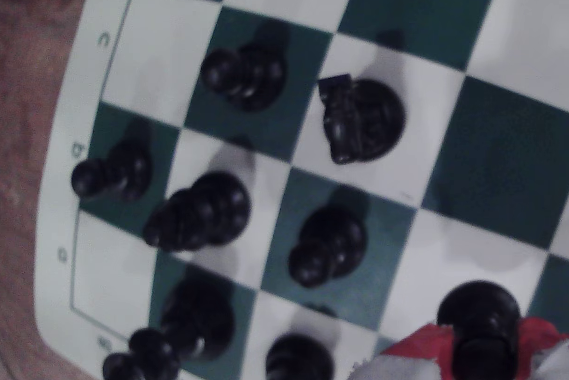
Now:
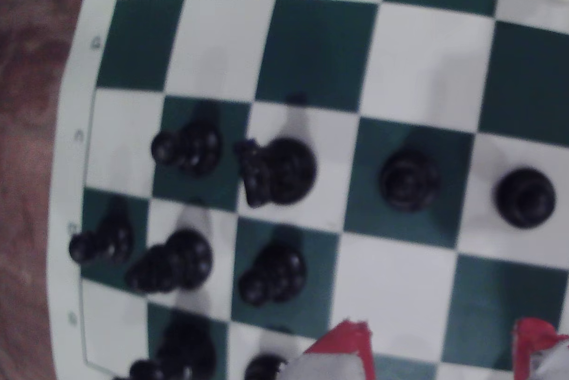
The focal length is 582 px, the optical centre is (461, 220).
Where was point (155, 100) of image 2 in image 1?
[209, 10]
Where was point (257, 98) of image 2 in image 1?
[341, 29]
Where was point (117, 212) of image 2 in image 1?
[136, 138]
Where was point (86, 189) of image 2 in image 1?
[102, 104]
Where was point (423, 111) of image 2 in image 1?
[542, 85]
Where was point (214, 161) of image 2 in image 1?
[272, 95]
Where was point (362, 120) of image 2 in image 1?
[468, 80]
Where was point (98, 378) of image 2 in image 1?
[85, 329]
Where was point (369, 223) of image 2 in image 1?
[456, 203]
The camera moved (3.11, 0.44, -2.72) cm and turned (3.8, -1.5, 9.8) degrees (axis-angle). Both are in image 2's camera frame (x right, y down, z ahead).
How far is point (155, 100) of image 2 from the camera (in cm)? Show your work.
In image 1: (209, 10)
Lens distortion: too large to triangulate
Depth ≈ 17.4 cm
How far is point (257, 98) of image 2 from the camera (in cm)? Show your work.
In image 1: (341, 29)
Lens distortion: too large to triangulate
Depth ≈ 17.5 cm
